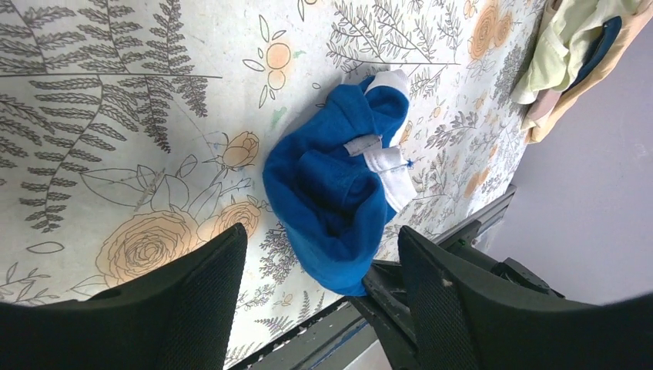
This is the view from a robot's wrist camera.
Query: Current distance from fingertips to the blue fabric at pixel (334,212)?
Result: roughly 1.2 centimetres
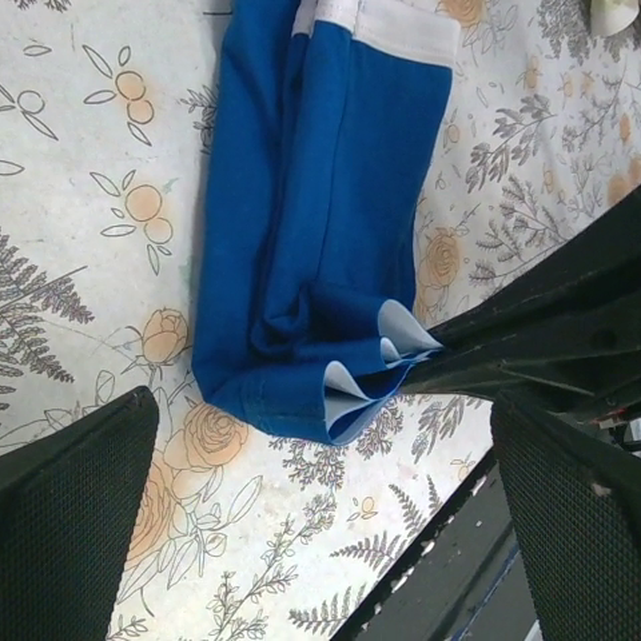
Query: Current distance from fingertips to the blue fabric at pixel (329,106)?
Result: roughly 11.4 centimetres
